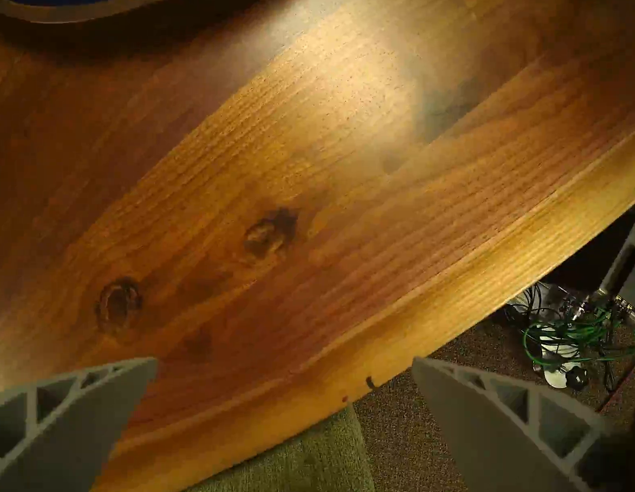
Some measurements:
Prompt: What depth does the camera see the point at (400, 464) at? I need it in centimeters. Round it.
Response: Roughly 110 centimeters.

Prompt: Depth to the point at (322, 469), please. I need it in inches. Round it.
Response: That's 12 inches.

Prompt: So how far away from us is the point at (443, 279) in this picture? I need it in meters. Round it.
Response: About 0.30 meters.

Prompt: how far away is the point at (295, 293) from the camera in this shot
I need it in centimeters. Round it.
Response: I'd estimate 31 centimeters.

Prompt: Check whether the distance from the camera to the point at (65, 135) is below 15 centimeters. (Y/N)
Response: N

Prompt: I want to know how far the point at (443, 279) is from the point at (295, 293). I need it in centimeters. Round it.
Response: About 11 centimeters apart.

